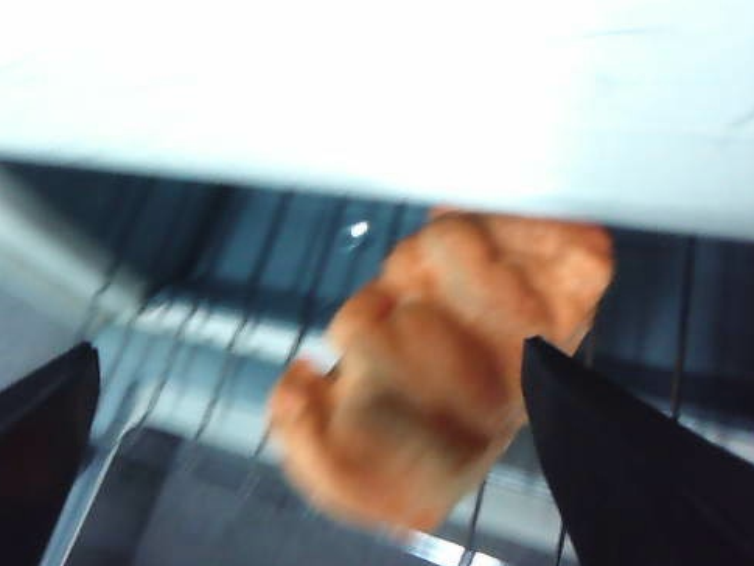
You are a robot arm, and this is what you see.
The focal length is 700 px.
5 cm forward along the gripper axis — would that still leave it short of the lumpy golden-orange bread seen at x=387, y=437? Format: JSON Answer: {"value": false}
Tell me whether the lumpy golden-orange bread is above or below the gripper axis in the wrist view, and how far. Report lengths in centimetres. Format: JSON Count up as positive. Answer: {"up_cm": -4.5}
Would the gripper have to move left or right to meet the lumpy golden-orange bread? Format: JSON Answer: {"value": "right"}
